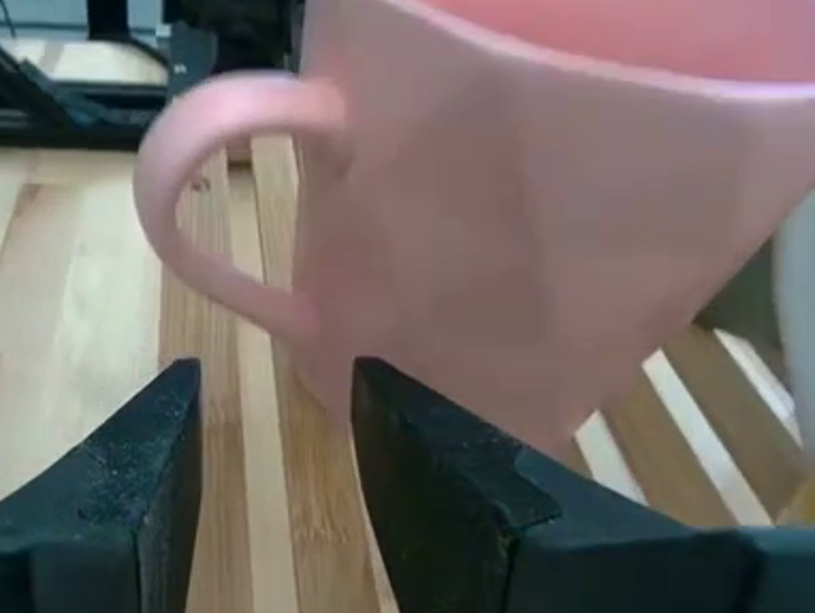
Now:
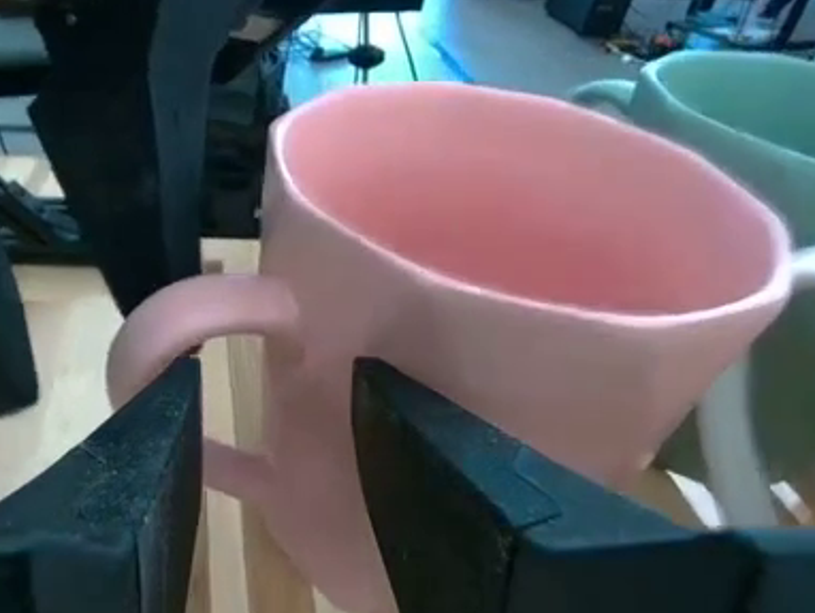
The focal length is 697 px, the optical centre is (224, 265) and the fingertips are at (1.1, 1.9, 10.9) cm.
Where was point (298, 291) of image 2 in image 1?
[346, 86]
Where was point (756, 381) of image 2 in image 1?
out of view
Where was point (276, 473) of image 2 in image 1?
[308, 311]
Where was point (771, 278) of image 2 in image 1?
out of view
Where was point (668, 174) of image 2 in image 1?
out of view
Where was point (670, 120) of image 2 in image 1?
out of view
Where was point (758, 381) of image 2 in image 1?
out of view
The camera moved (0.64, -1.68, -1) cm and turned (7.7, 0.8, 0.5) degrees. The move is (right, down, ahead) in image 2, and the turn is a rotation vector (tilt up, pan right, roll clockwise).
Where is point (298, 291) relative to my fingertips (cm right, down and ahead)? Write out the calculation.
Same point in image 1: (346, 86)
Lens distortion: small
Without the rotation = (346, 86) rotated by (-7.7, -0.8, -0.5) degrees = (332, 182)
Parallax in y = 182 − 291 = -109 px
Pixels from centre = 182 − 265 = -83 px
Depth = (focal length × move down − pixels from centre × move ahead) / parallax = (697 × (-1.68) − (-83) × (-1)) / (-109) = (-1170.96 − 83) / (-109) = -1253.96 / (-109) = 11.5 cm
Right of the camera = (x − centre x) × depth / focal length = (298 − 224) × 11.5 / 697 = 1.2 cm
Down from the camera = (y − centre y) × depth / focal length = (291 − 265) × 11.5 / 697 = 0.4 cm
From the fingertips = (right, down, depth) − fingertips = (1.2, 0.4, 11.5) − (1.1, 1.9, 10.9) = (0.1, -1.5, 0.6) cm
If I closed now, would that point be between the fingertips? maybe
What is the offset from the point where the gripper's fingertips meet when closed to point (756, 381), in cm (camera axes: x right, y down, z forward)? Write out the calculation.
Same point in image 1: out of view, so can't triangulate
Depth ≈ 14.5 cm
Right of the camera = (x − centre x) × depth / focal length = (756 − 224) × 14.5 / 697 = 11.1 cm
Down from the camera = (y − centre y) × depth / focal length = (381 − 265) × 14.5 / 697 = 2.4 cm
From the fingertips = (right, down, depth) − fingertips = (11.1, 2.4, 14.5) − (1.1, 1.9, 10.9) = (10.0, 0.5, 3.6) cm
If I closed now, would that point be between the fingertips? no
